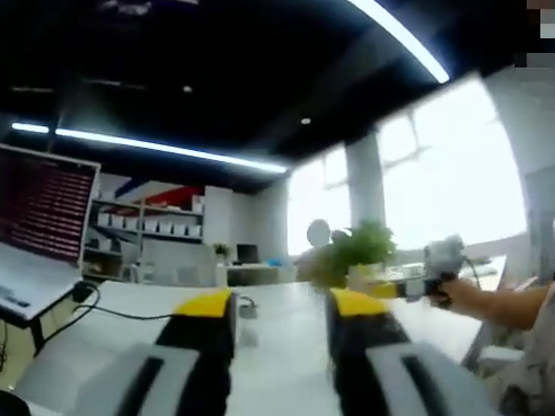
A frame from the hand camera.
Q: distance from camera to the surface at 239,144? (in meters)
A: 4.370 meters
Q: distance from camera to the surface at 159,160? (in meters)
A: 4.901 meters
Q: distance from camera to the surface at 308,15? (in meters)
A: 1.709 meters
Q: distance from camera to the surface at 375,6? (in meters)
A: 1.129 meters
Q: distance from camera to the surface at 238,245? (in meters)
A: 3.714 meters
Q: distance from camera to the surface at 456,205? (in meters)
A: 1.996 meters
